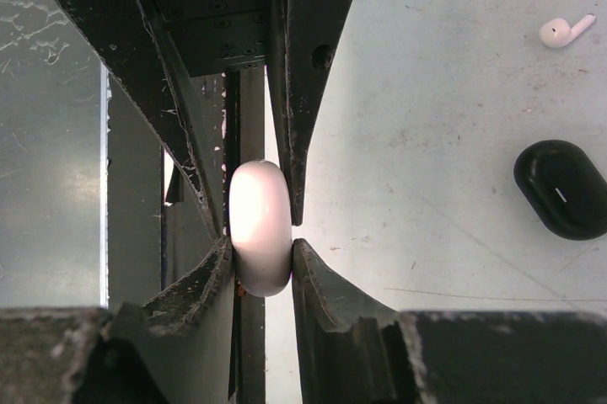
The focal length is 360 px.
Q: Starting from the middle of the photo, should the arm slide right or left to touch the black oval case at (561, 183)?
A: right
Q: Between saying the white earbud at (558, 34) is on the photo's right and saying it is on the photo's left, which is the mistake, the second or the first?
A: the second
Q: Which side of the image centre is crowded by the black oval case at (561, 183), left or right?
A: right
